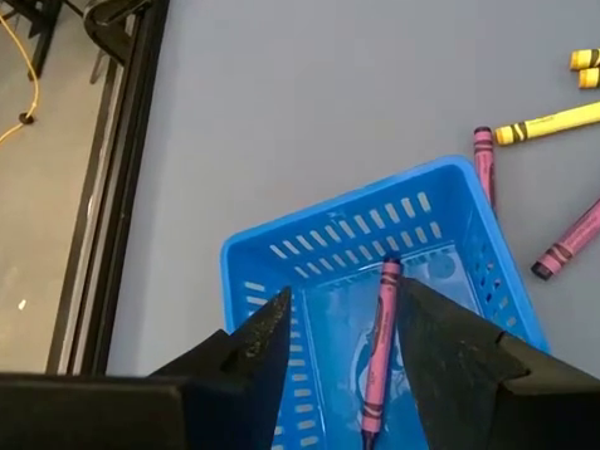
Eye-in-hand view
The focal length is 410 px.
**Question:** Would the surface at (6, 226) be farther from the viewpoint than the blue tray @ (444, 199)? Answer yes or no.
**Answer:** Yes.

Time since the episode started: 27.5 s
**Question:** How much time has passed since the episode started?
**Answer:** 27.5 s

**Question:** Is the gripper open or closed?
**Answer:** The gripper is open.

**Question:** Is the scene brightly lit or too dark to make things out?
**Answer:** Lit well enough to see clearly

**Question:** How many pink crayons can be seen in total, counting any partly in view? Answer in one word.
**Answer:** Three

